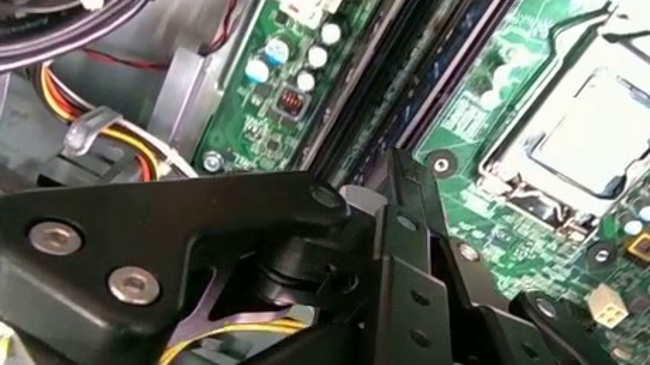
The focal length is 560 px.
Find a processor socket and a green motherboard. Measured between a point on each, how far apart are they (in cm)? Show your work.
Processor socket: at (605, 110), depth ≈ 18.3 cm
Green motherboard: at (618, 148), depth ≈ 19.0 cm
Gap across the image ≈ 1.4 cm
Depth gap = 19.0 - 18.3 = 0.7 cm
Straight-line distance = sqrt(gap across the image^2 + depth gap^2) = sqrt(1.4^2 + 0.7^2) = 1.6 cm
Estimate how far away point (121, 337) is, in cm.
6.9
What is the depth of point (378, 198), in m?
0.147
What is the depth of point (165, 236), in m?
0.086
